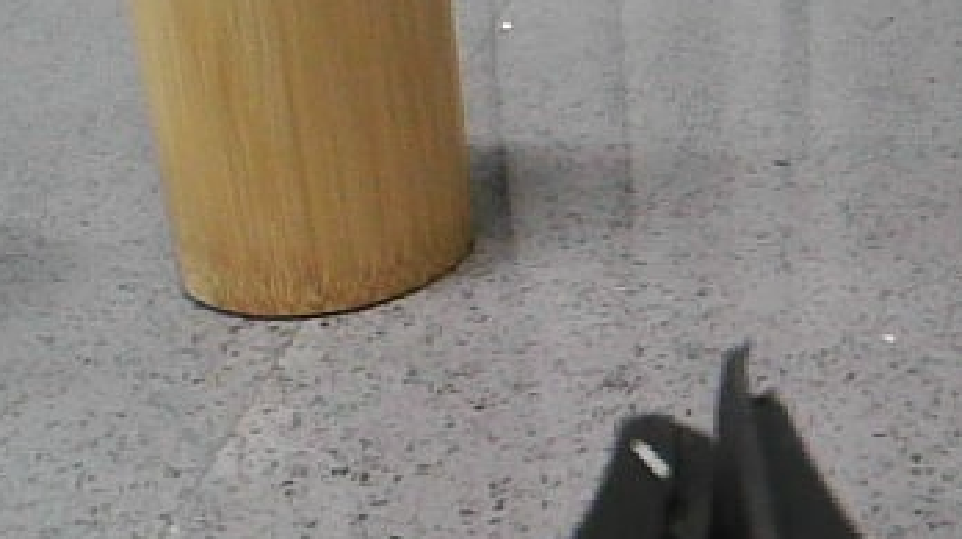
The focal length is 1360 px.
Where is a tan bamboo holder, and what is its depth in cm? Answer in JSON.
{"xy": [286, 34], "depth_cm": 32.3}
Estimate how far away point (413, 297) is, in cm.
35.9
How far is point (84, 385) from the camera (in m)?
0.325
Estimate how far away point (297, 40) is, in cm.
32.4
